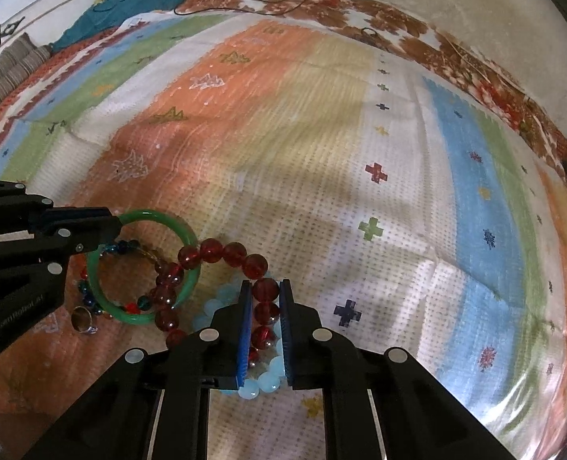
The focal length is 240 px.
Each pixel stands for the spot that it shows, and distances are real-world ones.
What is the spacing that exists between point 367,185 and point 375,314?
0.310 feet

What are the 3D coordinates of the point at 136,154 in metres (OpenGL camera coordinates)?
(-0.121, 0.063, -0.169)

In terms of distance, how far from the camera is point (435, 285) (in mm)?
141

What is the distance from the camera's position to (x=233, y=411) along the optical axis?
0.103m

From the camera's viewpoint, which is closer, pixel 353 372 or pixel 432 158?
pixel 353 372

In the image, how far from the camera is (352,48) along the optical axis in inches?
12.64

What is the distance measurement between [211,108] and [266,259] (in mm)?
153

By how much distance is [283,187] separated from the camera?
16.5 centimetres

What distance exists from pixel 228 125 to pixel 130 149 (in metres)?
0.088

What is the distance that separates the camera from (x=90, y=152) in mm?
163

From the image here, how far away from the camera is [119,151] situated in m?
0.170

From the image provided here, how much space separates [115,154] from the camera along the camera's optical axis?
0.168 m

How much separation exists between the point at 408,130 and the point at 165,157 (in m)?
0.238

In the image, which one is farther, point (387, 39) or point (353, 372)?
point (387, 39)

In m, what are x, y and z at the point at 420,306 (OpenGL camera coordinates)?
(0.090, -0.049, -0.135)

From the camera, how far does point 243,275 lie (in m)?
0.138

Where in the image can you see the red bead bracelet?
[222,251]

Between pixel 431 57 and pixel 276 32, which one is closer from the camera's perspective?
pixel 276 32
